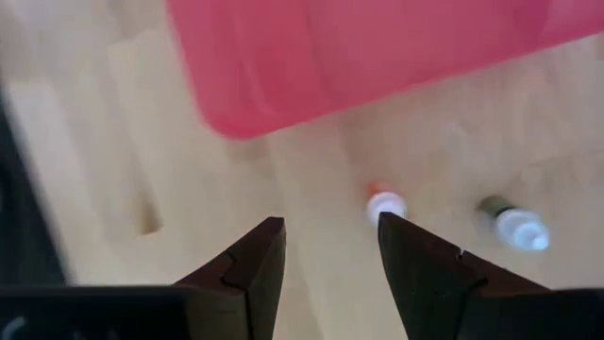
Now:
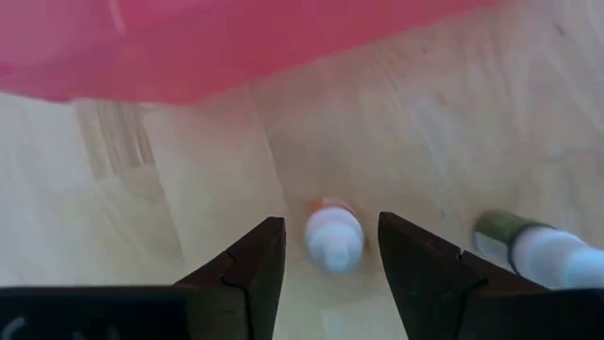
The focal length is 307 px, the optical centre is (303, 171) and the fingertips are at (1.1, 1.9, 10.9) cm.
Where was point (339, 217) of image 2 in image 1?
[390, 198]
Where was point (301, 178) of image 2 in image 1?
[364, 170]
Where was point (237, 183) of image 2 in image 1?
[323, 171]
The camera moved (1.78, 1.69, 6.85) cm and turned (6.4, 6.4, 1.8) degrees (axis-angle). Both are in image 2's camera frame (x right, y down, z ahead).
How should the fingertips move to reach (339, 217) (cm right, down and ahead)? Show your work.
Match in image 1: (390, 198)
Lens distortion: small, but the shift is too small to rely on once the turn is undone
Estimated depth ≈ 10.7 cm
Right of the camera = (x − centre x) × depth / focal length = (339 − 303) × 10.7 / 307 = 1.3 cm
Down from the camera = (y − centre y) × depth / focal length = (217 − 171) × 10.7 / 307 = 1.6 cm
From the fingertips = (right, down, depth) − fingertips = (1.3, 1.6, 10.7) − (1.1, 1.9, 10.9) = (0.2, -0.3, -0.2) cm
If I closed now, would that point be between the fingertips? yes
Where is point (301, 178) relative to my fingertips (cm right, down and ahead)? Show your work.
Match in image 1: (364, 170)
Lens distortion: small
Corrected for the turn = (364, 170) rotated by (-6.4, -6.4, -1.8) degrees = (330, 203)
Disparity in x = 330 − 301 = 29 px
Pixels from centre = 330 − 303 = 27 px
Depth = (focal length × move right − pixels from centre × move ahead) / disparity = (307 × 1.78 − 27 × 6.85) / 29 = (546.46 − 184.95) / 29 = 361.51 / 29 = 12.5 cm
Right of the camera = (x − centre x) × depth / focal length = (301 − 303) × 12.5 / 307 = -0.1 cm
Down from the camera = (y − centre y) × depth / focal length = (178 − 171) × 12.5 / 307 = 0.3 cm
From the fingertips = (right, down, depth) − fingertips = (-0.1, 0.3, 12.5) − (1.1, 1.9, 10.9) = (-1.2, -1.6, 1.6) cm
If I closed now, would that point be between the fingertips? no
